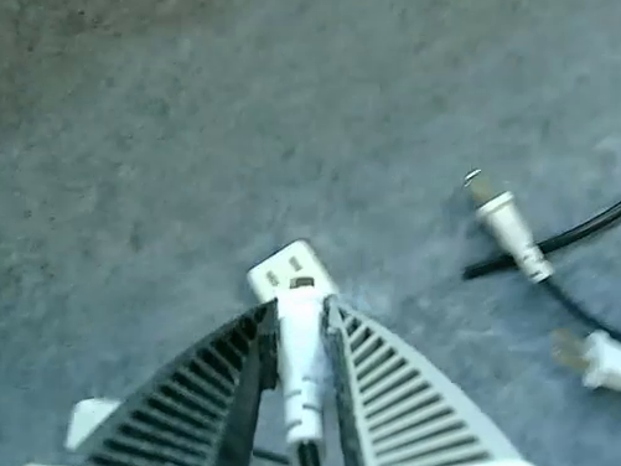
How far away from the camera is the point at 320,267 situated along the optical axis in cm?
25.6

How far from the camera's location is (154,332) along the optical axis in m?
0.27

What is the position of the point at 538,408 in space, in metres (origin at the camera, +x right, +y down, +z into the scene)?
(0.095, 0.073, 0.233)

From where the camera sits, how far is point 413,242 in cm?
25.8

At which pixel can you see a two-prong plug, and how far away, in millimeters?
(510,226), 238 millimeters

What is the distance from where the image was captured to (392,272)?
256mm

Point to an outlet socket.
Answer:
(290, 275)

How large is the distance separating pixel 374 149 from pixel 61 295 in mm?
170

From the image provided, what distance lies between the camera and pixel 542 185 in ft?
0.84

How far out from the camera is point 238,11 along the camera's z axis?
30.4cm

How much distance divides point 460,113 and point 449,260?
7.3 cm

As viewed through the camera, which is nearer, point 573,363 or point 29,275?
point 573,363

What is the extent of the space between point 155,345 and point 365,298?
101 millimetres

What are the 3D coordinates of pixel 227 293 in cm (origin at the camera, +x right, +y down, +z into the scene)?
(-3.9, 2.8, 26.5)

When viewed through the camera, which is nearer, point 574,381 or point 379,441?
point 379,441

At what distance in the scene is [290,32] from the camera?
0.970 ft

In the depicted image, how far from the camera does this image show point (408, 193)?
264mm

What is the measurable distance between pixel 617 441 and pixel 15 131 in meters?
0.33

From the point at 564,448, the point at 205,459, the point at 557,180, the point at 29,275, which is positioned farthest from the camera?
the point at 29,275
